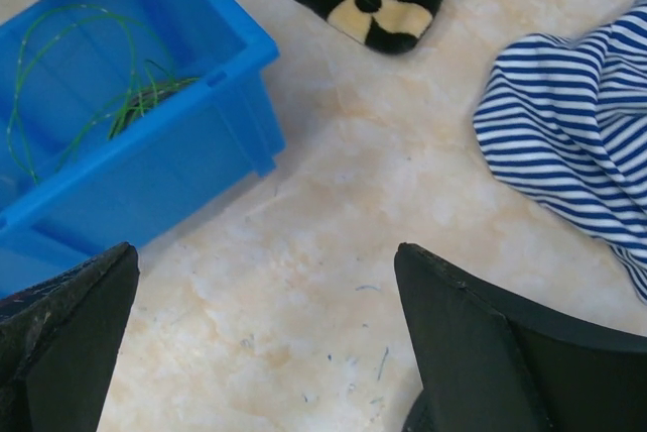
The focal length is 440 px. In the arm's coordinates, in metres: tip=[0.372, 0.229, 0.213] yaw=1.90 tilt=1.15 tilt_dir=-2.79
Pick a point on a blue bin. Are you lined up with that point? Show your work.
Blue bin: pixel (139, 180)
Going straight down, the gripper lands at: (289, 289)
Offset right in the picture: about -0.082 m
Offset up in the picture: about 0.056 m
Picture right, in the arm's axes = (cos(yaw), sin(yaw)) = (cos(1.90), sin(1.90)) = (-0.323, 0.946)
Picture up, in the arm's axes = (-sin(yaw), cos(yaw)) = (-0.946, -0.323)
Move = offset right * picture right + offset up * picture up = -0.082 * (-0.323, 0.946) + 0.056 * (-0.946, -0.323) = (-0.026, -0.096) m
Target = tip + move = (0.372, 0.229) + (-0.026, -0.096) = (0.346, 0.133) m
Distance to move = sqrt((-0.026)^2 + (-0.096)^2) = 0.099 m
Lined up (within 0.02 m)? 0.099 >= 0.02, so no
